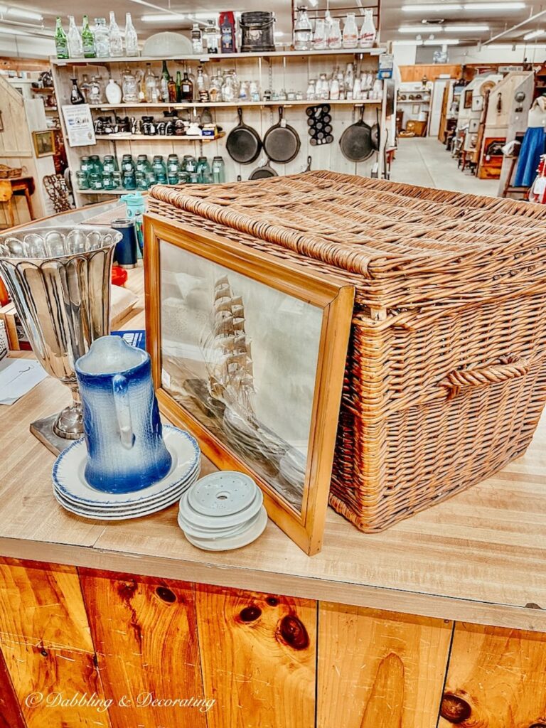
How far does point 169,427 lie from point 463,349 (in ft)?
1.62

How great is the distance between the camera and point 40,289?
91cm

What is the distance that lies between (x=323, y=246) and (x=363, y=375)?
0.53 ft

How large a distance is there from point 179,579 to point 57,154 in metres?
8.90

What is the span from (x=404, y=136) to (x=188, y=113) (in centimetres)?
1636

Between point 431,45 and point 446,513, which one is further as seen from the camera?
point 431,45

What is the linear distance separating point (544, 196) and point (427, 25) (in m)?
10.9

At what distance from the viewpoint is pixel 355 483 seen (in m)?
0.77

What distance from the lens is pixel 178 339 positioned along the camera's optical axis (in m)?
1.04

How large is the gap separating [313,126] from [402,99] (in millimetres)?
16411

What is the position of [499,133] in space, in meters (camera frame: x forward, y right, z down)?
(9.73, 3.84, -3.91)

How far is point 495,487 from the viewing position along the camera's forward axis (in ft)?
2.99

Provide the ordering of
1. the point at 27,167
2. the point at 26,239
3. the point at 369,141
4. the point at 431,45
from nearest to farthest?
the point at 26,239 < the point at 369,141 < the point at 27,167 < the point at 431,45

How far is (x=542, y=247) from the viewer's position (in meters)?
0.75

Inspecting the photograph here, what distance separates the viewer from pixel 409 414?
74 centimetres

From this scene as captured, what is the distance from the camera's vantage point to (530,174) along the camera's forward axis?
6758 mm

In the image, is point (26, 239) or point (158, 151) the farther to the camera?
point (158, 151)

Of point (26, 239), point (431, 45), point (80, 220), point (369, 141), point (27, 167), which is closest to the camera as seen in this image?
point (26, 239)

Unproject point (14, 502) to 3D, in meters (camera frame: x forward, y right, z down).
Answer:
(0.88, -0.40, 0.21)

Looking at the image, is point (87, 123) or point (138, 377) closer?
point (138, 377)

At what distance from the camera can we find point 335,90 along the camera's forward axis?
14.9ft

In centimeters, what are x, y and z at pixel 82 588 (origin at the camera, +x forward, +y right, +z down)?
(87, -29, 34)

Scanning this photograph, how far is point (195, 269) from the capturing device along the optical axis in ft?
3.13
